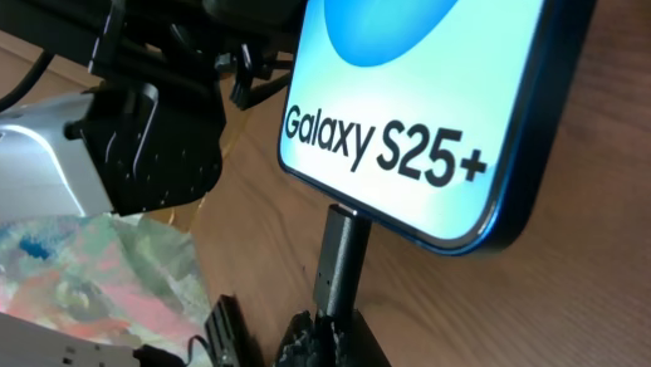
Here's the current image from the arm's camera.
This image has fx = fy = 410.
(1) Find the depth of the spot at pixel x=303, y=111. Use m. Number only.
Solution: 0.102
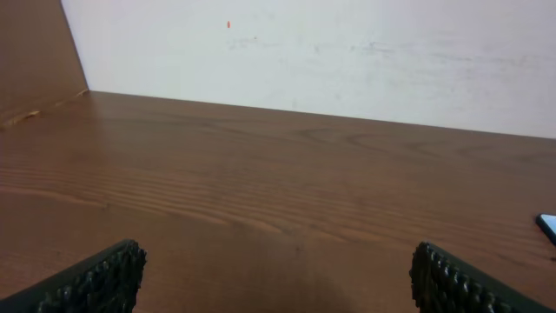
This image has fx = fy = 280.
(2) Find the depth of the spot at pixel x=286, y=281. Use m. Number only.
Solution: 0.270
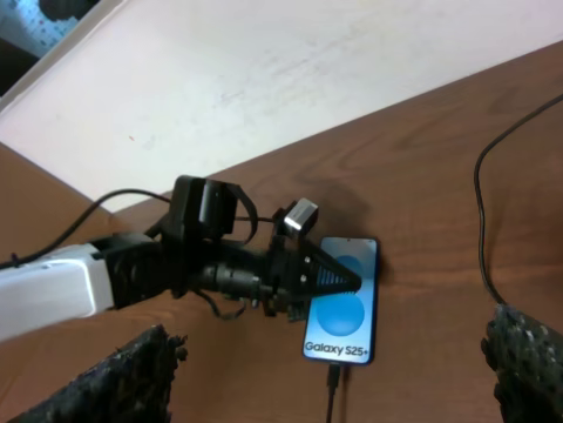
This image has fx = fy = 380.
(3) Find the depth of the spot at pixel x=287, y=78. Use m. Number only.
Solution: 0.629
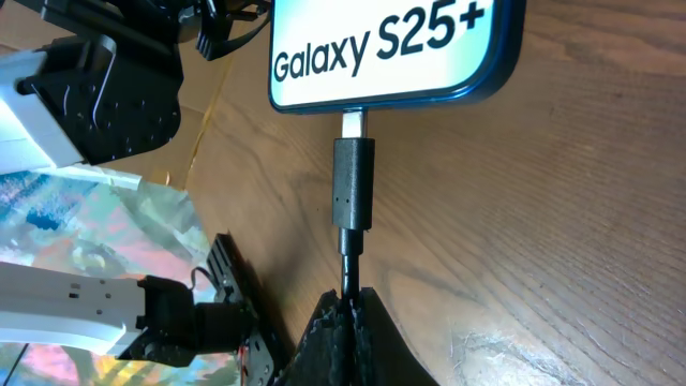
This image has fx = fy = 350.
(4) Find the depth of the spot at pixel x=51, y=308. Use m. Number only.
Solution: 0.311
